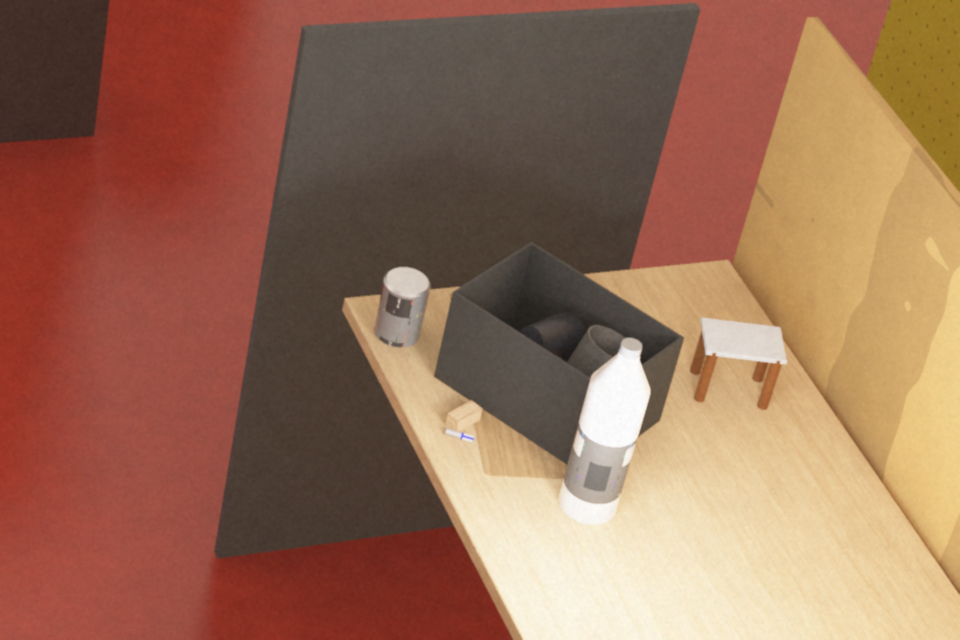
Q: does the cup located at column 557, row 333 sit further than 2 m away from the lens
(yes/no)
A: yes
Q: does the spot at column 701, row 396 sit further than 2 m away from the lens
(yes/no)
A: yes
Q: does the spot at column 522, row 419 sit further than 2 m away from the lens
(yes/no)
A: yes
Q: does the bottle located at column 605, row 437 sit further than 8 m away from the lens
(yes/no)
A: no
